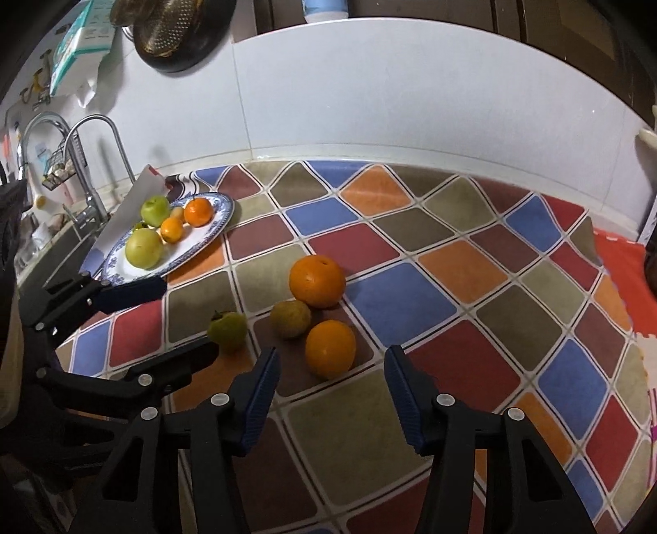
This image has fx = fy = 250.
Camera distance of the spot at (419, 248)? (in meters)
0.24
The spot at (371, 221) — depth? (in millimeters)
273
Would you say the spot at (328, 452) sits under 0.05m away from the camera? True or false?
false
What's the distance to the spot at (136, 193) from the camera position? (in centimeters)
34
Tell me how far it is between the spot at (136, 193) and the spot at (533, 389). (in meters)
0.59
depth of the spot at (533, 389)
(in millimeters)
123
